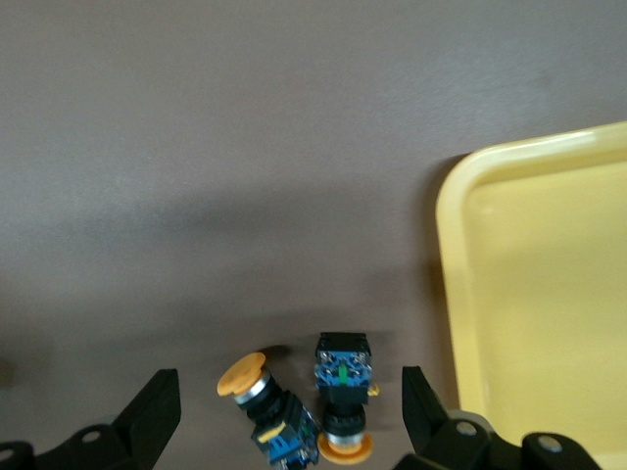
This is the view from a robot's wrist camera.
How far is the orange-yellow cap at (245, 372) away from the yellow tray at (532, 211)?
That's roughly 21.3 cm.
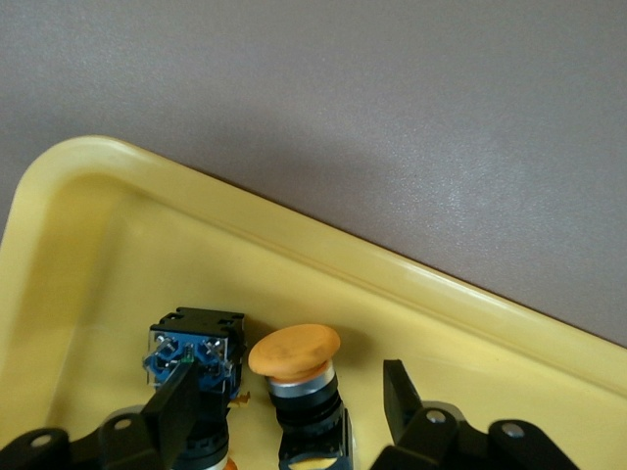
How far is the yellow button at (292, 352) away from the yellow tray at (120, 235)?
That's roughly 9.8 cm.
